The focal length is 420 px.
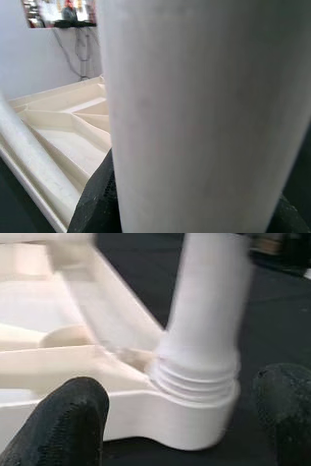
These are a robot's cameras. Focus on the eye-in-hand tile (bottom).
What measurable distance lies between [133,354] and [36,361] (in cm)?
6.1

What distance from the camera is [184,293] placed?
232 millimetres

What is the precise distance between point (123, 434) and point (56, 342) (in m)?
0.070

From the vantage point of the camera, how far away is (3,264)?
406 millimetres

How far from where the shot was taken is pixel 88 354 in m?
0.250

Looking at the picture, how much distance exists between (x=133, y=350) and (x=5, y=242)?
21.5 cm

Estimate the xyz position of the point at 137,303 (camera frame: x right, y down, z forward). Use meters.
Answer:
(-0.015, -0.036, 0.333)

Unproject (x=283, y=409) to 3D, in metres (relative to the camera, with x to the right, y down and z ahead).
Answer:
(0.025, 0.012, 0.083)

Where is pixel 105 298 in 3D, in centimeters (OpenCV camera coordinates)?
(-4.7, -4.7, 39.2)

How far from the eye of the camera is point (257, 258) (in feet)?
0.651

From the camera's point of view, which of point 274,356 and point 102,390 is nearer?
point 102,390

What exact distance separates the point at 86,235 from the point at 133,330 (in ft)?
0.429

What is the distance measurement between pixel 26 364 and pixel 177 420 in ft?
0.304

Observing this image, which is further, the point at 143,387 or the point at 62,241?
the point at 62,241

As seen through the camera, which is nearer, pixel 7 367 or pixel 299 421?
pixel 299 421

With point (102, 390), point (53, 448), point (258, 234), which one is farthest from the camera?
point (258, 234)

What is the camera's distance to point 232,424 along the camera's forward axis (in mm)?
288

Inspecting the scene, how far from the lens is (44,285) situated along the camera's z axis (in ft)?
1.304

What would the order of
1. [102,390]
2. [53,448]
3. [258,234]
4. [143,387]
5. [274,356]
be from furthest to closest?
[274,356] > [143,387] > [258,234] > [102,390] > [53,448]

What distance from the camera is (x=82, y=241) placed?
41.5 centimetres

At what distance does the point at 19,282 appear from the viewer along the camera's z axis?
40.5cm

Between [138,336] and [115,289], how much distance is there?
7.0 cm

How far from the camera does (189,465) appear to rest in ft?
0.818
